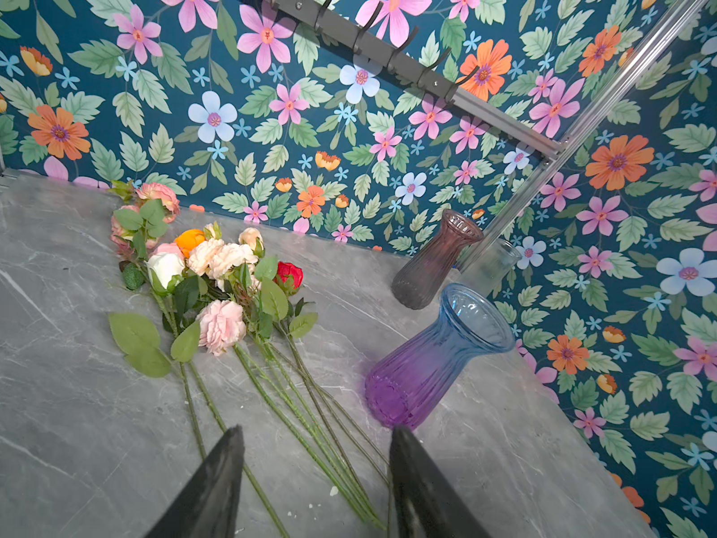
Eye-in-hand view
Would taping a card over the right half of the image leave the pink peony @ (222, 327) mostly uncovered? yes
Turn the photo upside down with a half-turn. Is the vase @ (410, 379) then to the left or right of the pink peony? left
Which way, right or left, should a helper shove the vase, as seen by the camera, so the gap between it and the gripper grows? right
